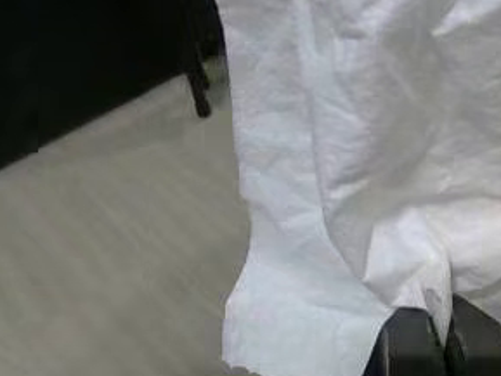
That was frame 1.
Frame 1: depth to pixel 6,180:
44.9 in
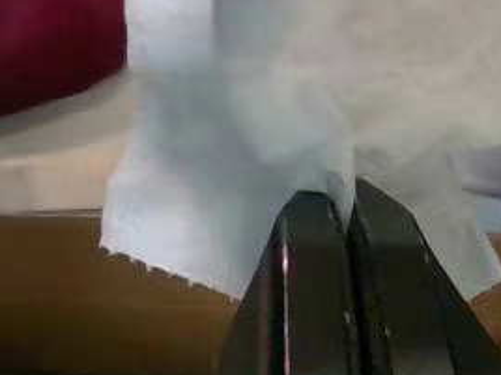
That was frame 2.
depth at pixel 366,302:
3.2 in
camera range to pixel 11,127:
37.2 in
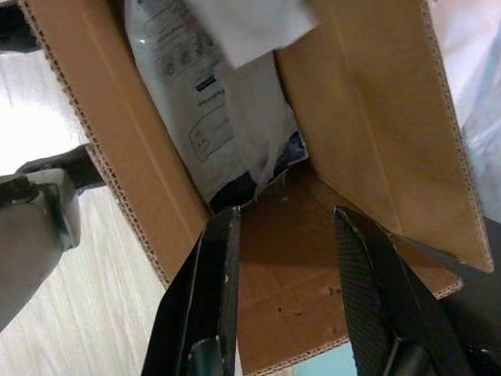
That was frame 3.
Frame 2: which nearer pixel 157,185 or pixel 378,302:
pixel 378,302
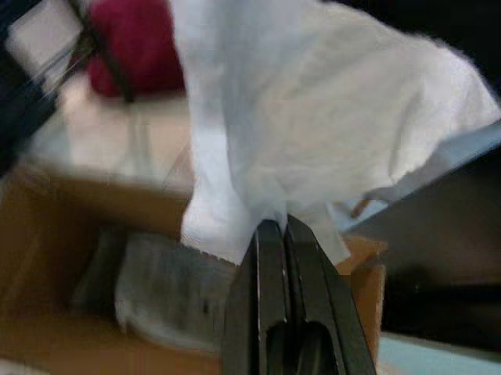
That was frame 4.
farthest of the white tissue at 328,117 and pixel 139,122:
pixel 139,122
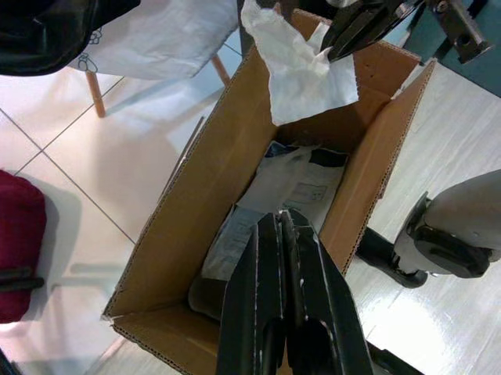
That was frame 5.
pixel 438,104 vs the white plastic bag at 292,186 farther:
pixel 438,104
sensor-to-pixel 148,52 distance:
21.8 in
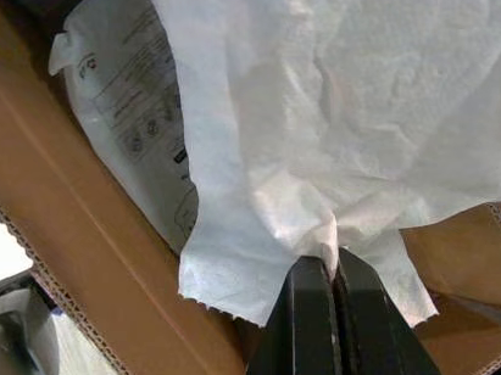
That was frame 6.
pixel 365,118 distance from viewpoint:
4.3 in
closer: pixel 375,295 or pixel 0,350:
pixel 375,295
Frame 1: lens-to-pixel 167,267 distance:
39.1 in
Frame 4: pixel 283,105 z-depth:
4.7 in
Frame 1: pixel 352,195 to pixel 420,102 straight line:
0.7 in
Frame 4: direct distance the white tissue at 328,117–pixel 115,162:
31.2 in
